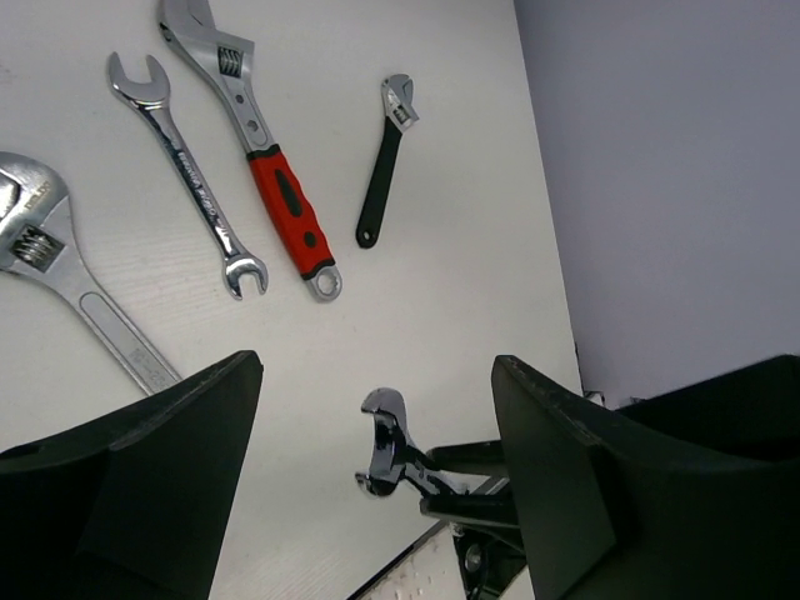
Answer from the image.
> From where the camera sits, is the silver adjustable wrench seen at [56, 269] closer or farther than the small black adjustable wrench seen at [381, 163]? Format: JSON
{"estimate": "closer"}
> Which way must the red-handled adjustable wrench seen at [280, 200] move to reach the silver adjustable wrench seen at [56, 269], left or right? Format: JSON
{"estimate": "left"}
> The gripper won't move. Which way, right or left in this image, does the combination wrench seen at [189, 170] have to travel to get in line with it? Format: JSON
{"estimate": "right"}
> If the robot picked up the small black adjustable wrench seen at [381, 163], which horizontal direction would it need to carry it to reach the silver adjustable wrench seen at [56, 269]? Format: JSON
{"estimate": "left"}
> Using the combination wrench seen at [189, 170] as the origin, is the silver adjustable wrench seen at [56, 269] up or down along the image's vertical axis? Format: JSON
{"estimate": "down"}
